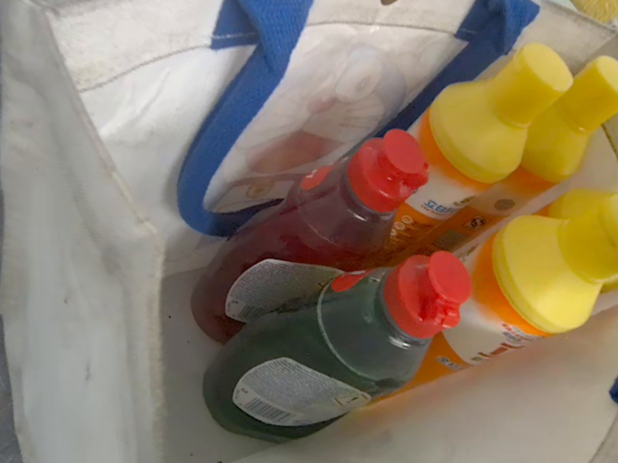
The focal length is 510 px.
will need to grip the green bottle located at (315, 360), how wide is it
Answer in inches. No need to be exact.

Around 2 inches, I'd say.

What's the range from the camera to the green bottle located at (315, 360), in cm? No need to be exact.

Maybe 24 centimeters.

